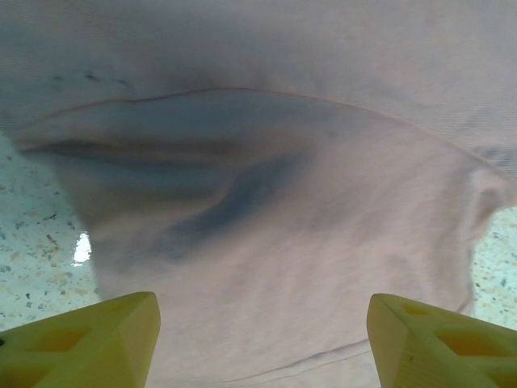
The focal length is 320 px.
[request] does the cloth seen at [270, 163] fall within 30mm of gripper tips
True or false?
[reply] false
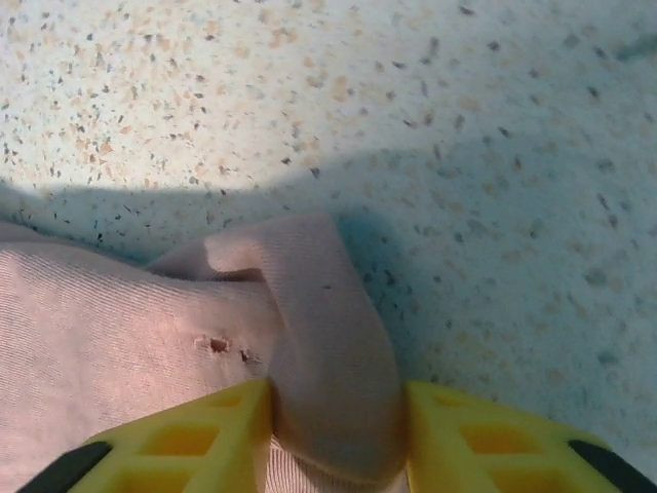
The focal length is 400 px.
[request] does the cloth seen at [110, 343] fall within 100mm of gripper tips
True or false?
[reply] true
